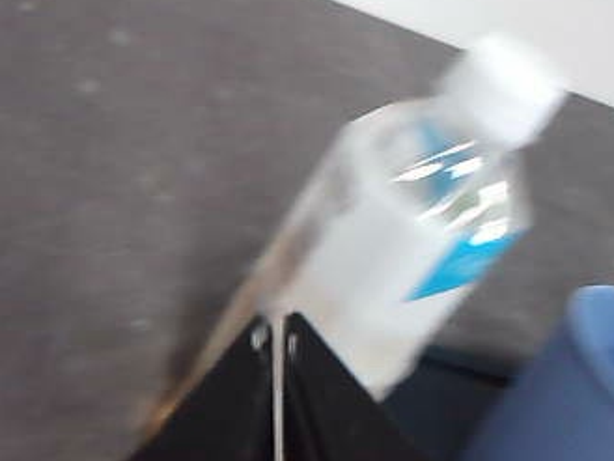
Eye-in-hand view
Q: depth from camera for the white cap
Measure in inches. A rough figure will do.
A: Around 9 inches
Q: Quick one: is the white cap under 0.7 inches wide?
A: No
